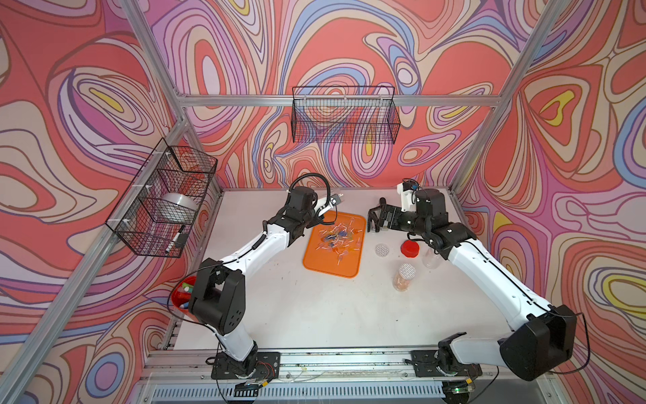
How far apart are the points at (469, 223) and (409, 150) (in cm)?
44.1
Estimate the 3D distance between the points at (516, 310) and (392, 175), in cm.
85.2
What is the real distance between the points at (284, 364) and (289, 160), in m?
0.807
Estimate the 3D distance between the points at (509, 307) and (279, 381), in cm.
63.6
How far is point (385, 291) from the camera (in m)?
0.904
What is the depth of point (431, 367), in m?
0.740
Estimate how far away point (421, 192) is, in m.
0.625
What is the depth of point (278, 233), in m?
0.595
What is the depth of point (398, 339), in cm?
80.4
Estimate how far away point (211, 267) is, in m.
0.465
